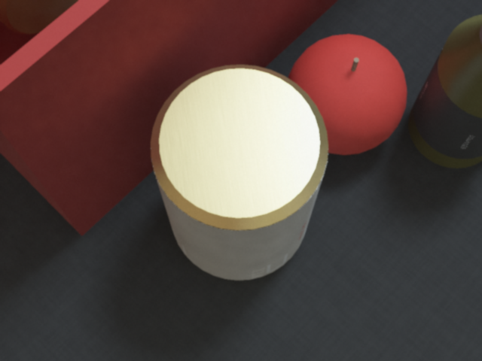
How much farther pixel (x=455, y=122) is than the can at (x=239, y=168) from the camera: 6.8 cm.
In this image, the depth of pixel (x=226, y=218) is roughly 30.4 cm.
Of the two, pixel (x=370, y=119) and pixel (x=254, y=215), the one nearest the camera is pixel (x=254, y=215).
The camera sees pixel (x=321, y=157) at a depth of 31.3 cm.
Measured point to point, the can at (x=239, y=168) and pixel (x=254, y=215) are 2.1 cm apart.
Pixel (x=311, y=56) appears at a camera distance of 39.2 cm.
